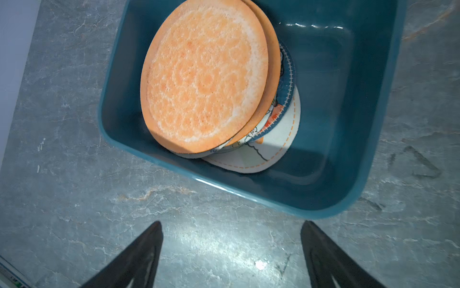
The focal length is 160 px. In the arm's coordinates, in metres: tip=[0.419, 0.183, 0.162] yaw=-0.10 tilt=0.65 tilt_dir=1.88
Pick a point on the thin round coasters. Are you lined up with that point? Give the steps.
Thin round coasters: at (281, 140)
Going straight down, the gripper lands at: (251, 203)
Offset right in the image ≈ 0.031 m
Offset up in the image ≈ 0.069 m
Image right, in the arm's axes = (cos(yaw), sin(yaw)) = (cos(-0.10), sin(-0.10)) = (0.995, -0.100)
Image up, in the arm's axes = (-sin(yaw), cos(yaw)) = (0.100, 0.995)
Move = offset right × image right + offset up × image up = 0.031 × (0.995, -0.100) + 0.069 × (0.100, 0.995) = (0.038, 0.066) m
Goal = tip + move = (0.419, 0.183) + (0.038, 0.066) = (0.457, 0.249) m
Length of the move = √(0.038² + 0.066²) = 0.076 m
Lined up (within 0.02 m)? 0.076 ≥ 0.02, so no
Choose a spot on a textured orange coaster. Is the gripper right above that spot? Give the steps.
Textured orange coaster: at (204, 77)
Going straight down, the gripper lands at: (251, 203)
Offset right in the image ≈ -0.067 m
Offset up in the image ≈ 0.145 m
Image right, in the arm's axes = (cos(yaw), sin(yaw)) = (cos(-0.10), sin(-0.10)) = (0.995, -0.100)
Image up, in the arm's axes = (-sin(yaw), cos(yaw)) = (0.100, 0.995)
Move = offset right × image right + offset up × image up = -0.067 × (0.995, -0.100) + 0.145 × (0.100, 0.995) = (-0.052, 0.151) m
Goal = tip + move = (0.419, 0.183) + (-0.052, 0.151) = (0.367, 0.334) m
Length of the move = √((-0.052)² + 0.151²) = 0.160 m
Lined up (within 0.02 m)? 0.160 ≥ 0.02, so no
